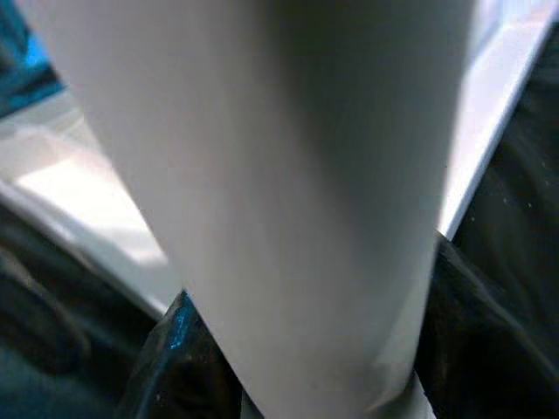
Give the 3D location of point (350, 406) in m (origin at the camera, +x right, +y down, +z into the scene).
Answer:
(0.013, 0.036, 0.063)

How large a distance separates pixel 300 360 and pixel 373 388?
0.016 m

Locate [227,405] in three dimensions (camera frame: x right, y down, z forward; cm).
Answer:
(-0.9, 3.5, 6.2)

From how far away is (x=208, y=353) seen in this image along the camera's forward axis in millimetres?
61

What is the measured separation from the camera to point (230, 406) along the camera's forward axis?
0.205 ft

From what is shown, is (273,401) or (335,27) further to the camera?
(273,401)

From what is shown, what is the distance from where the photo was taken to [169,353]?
6.0 cm

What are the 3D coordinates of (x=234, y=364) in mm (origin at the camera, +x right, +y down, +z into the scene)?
(-8, 29, 65)

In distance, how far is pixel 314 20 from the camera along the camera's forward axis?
0.135ft

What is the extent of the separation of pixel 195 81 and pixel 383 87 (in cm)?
2.5

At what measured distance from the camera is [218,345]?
64 millimetres

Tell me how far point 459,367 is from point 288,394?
29 mm

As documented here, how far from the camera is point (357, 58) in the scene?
4.5 centimetres

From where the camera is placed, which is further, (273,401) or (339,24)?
(273,401)

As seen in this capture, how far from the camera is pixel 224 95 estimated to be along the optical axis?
4.7 cm

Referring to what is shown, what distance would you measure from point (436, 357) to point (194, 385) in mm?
42

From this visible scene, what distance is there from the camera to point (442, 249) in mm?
68

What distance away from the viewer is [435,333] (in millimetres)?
62

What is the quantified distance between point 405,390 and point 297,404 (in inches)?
0.85
